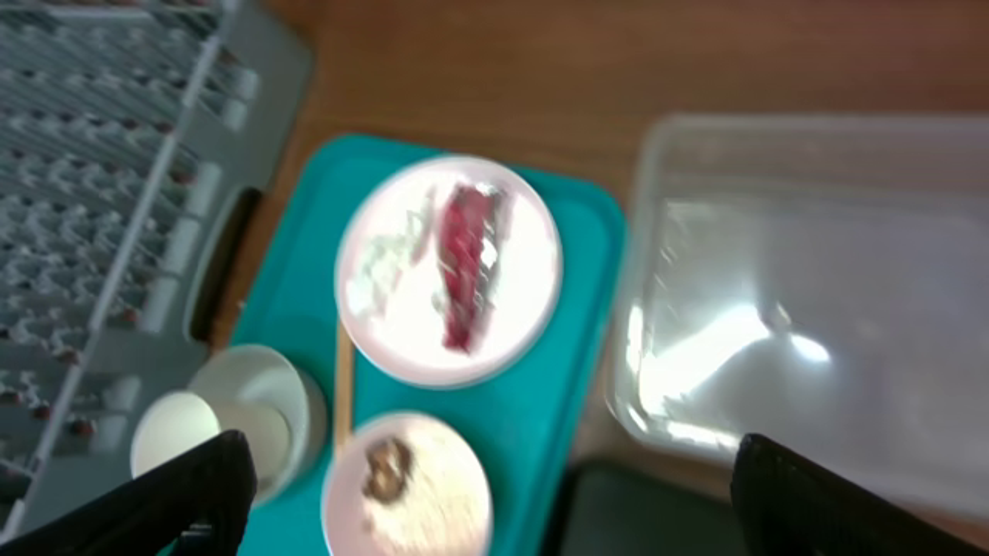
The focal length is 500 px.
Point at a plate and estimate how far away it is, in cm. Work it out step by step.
Pixel: (396, 329)
Edge pixels: (365, 355), (532, 188)
Apparent size = sqrt((532 - 365)**2 + (355 - 188)**2) = 236 px
True size ~ 18.5 cm
Distance = focal length * true size / apparent size = 500 * 18.5 / 236 = 39.2 cm
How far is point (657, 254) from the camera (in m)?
0.369
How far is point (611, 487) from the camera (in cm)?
34.1
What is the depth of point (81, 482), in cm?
37.8
